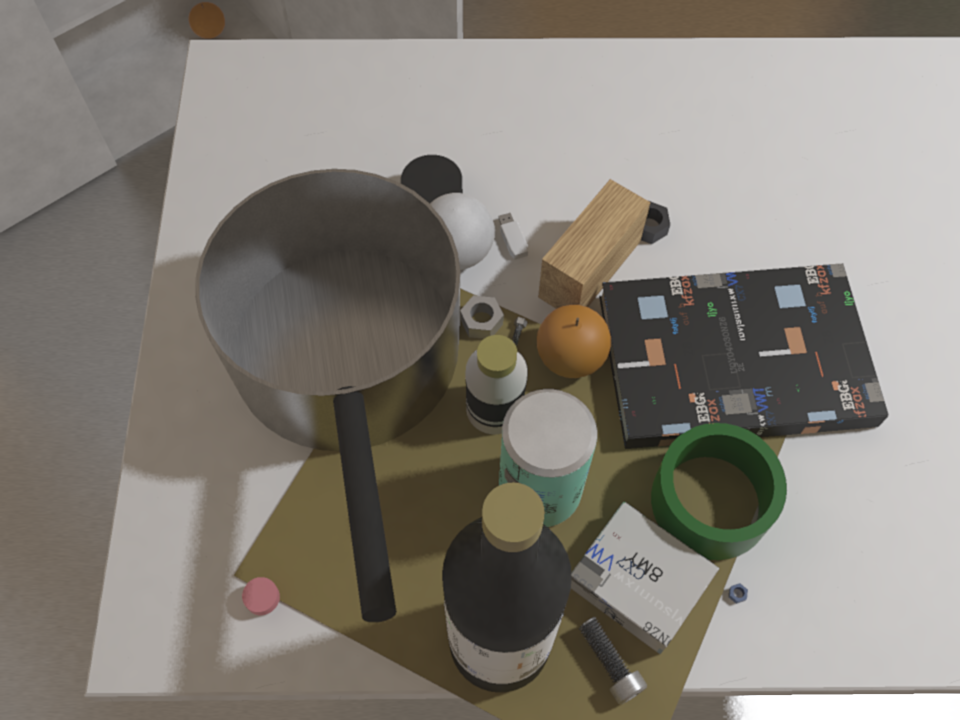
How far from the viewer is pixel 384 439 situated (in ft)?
2.714

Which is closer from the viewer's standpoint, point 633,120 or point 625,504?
point 625,504

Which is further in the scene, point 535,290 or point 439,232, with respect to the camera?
point 535,290

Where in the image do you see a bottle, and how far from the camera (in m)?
(494,382), 0.766 m

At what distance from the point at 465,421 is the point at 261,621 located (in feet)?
0.735

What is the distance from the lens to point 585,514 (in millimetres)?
807

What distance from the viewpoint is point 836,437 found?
2.756 feet

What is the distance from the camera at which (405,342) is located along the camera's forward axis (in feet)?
2.858

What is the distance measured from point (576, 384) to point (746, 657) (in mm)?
253

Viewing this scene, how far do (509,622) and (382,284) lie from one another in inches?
15.91

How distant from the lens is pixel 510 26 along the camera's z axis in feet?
6.874

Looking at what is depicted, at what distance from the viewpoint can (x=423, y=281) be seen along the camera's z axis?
899mm

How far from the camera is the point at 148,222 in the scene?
73.77 inches

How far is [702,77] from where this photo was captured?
1014mm

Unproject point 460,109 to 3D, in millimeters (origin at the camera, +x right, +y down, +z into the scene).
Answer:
(-19, -244, 994)

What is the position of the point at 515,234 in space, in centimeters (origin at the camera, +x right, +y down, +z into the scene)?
(3.2, -11.3, 91.7)

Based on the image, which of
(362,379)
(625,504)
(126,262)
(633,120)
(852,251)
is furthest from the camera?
(126,262)

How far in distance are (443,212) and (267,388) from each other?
8.96 inches
